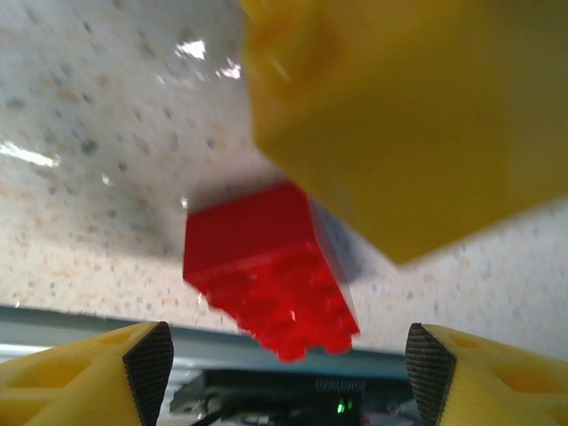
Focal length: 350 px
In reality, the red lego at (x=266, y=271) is 3.1 cm wide.
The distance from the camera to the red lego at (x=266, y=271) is 7.8 cm.
